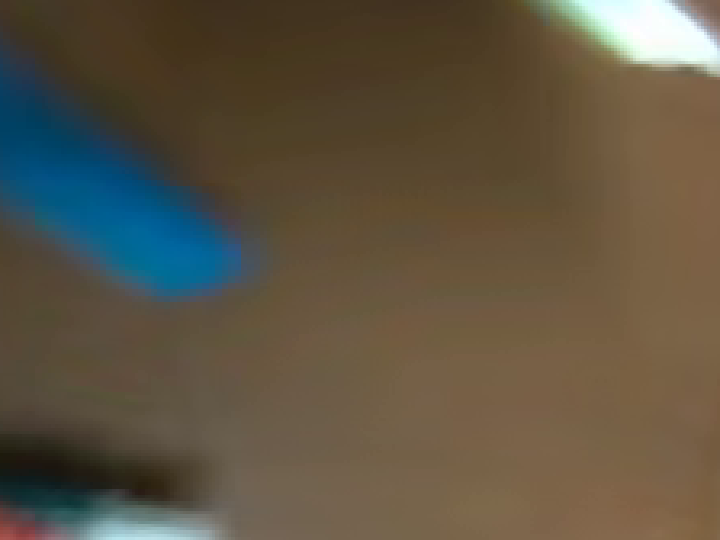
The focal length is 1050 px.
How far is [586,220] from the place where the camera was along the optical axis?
0.25 m

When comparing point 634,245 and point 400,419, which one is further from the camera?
point 634,245

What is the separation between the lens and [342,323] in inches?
8.90

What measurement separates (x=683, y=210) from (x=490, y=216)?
54mm

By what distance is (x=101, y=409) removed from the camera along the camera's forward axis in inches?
8.19

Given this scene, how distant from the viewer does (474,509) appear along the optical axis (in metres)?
0.24

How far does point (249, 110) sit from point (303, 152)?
1.4cm

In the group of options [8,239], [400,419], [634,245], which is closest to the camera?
[8,239]

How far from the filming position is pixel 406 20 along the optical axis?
233 millimetres

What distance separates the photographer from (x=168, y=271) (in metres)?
0.21

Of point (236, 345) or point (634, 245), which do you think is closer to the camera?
point (236, 345)

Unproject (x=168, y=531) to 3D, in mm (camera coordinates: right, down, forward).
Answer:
(-38, 53, 211)

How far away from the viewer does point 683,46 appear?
25.7cm

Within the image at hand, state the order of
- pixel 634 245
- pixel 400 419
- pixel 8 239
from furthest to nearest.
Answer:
1. pixel 634 245
2. pixel 400 419
3. pixel 8 239

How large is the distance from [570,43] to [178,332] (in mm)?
113

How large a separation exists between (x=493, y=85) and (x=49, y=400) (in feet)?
0.39

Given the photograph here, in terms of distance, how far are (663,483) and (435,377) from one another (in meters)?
0.07

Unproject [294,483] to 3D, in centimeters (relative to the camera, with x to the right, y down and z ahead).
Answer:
(-1.4, 4.6, 22.1)

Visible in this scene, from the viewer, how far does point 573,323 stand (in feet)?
0.81

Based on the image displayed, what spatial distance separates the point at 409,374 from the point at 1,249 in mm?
87

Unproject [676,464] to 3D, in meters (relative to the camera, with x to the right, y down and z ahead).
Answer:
(0.080, 0.049, 0.255)

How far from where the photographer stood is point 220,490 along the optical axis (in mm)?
216

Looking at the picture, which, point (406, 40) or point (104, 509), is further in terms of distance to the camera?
point (406, 40)
